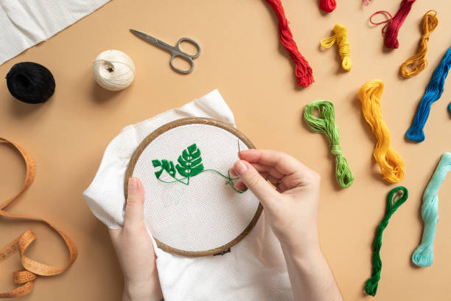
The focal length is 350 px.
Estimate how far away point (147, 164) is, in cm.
40.2
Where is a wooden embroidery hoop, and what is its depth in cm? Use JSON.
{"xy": [174, 126], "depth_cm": 40.2}
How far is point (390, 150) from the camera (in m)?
0.470
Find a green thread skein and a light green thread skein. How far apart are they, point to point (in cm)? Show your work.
Green thread skein: pixel (376, 261), depth: about 47.2 cm
Light green thread skein: pixel (331, 136), depth: about 46.2 cm
Offset across the image: about 17.7 cm
Depth offset = 47.2 - 46.2 = 1.0 cm
Total distance = sqrt(offset across the image^2 + depth offset^2) = sqrt(17.7^2 + 1.0^2) = 17.7 cm
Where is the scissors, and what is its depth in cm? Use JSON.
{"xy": [172, 49], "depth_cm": 45.1}
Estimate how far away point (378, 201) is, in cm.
47.8
